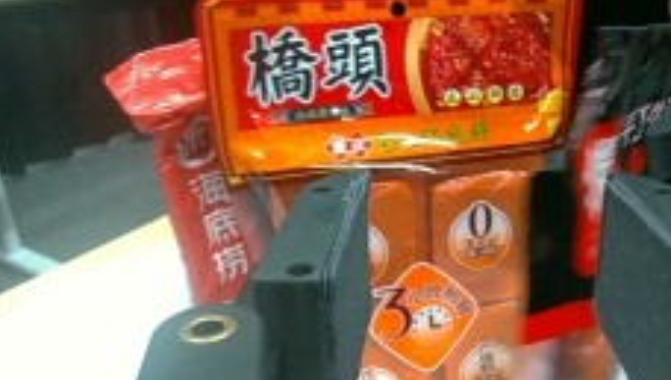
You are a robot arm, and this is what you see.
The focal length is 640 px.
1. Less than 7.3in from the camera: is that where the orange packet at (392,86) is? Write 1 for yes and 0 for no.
0
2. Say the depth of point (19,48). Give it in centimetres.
Close to 227.9cm.
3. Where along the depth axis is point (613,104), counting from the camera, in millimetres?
Approximately 165mm.
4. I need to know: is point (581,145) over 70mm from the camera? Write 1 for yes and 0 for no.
1
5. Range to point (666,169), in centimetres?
Its depth is about 19.4cm.
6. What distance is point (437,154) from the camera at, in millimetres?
320mm or so.
